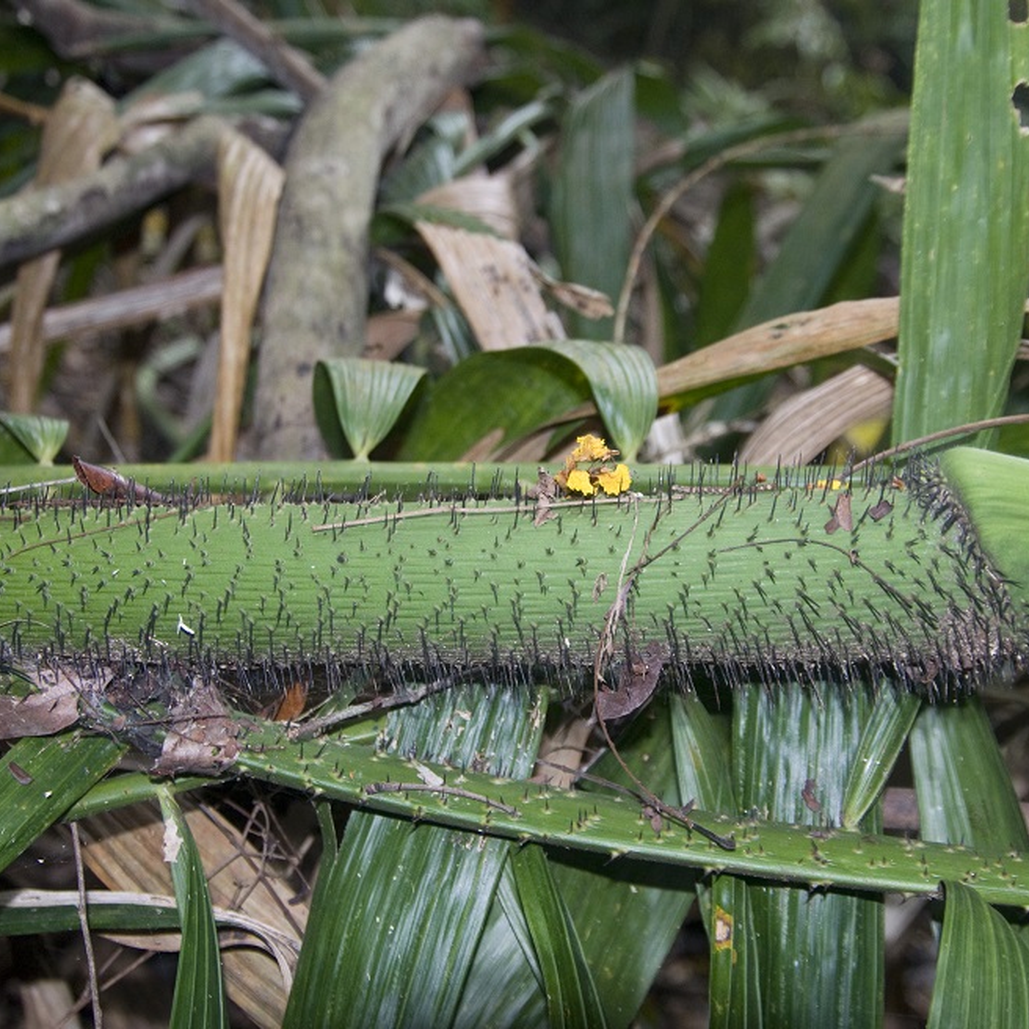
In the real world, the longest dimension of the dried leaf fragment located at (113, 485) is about 1.8 cm.
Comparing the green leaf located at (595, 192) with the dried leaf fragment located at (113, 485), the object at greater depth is the green leaf.
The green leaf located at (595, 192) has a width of 2.2 cm.
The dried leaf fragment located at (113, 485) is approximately 0.5 cm in width.
